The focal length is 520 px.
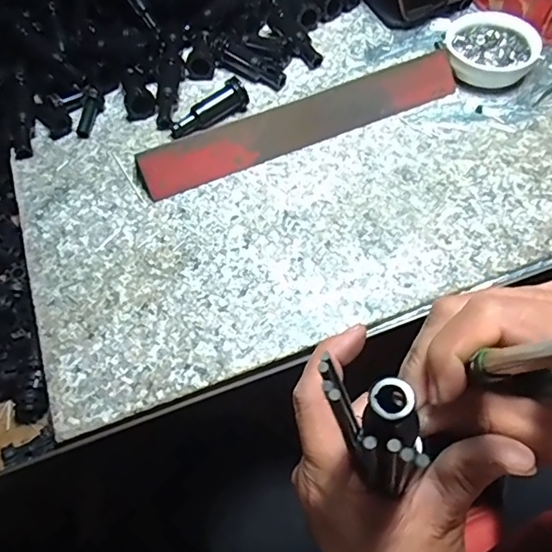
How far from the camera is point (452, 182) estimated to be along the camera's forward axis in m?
0.38

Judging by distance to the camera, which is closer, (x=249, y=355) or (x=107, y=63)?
(x=249, y=355)

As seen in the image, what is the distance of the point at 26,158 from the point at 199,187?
0.15 m

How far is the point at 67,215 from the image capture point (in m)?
0.38

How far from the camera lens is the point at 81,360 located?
32.1 centimetres

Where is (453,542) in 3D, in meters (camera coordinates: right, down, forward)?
(0.070, 0.105, 0.205)

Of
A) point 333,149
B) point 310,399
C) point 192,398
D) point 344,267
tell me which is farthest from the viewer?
point 333,149

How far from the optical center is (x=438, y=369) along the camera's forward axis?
0.610ft

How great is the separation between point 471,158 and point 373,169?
7.5 cm

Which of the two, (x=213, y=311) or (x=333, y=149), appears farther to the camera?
(x=333, y=149)

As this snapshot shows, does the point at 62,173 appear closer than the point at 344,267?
No

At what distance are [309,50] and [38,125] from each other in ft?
0.78

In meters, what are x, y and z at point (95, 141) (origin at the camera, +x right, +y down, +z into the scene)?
(-0.146, -0.109, 0.421)

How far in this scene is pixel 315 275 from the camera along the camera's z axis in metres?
0.34

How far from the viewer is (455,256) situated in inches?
13.70

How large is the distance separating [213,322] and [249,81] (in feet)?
0.76

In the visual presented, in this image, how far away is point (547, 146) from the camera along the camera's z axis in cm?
39.6

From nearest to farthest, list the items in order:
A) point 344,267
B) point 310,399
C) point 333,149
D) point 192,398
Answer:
point 310,399 < point 192,398 < point 344,267 < point 333,149

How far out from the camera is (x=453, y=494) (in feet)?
0.65

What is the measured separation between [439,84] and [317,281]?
21.0cm

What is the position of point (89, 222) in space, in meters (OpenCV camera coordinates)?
(-0.135, -0.039, 0.377)

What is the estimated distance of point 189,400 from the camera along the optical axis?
30.7 centimetres

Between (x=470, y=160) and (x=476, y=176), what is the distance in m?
0.02
